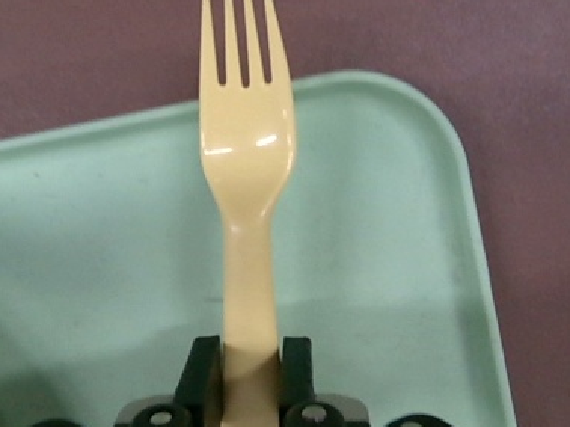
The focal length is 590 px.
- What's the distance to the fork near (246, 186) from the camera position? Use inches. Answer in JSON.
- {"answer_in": 6.0}
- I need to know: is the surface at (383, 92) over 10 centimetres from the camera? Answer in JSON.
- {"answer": true}
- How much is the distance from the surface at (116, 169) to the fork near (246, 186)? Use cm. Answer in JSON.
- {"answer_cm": 5.5}
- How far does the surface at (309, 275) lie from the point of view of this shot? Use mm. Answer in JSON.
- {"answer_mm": 187}
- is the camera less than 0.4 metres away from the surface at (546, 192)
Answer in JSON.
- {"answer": true}
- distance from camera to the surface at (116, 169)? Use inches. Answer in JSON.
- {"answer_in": 7.3}
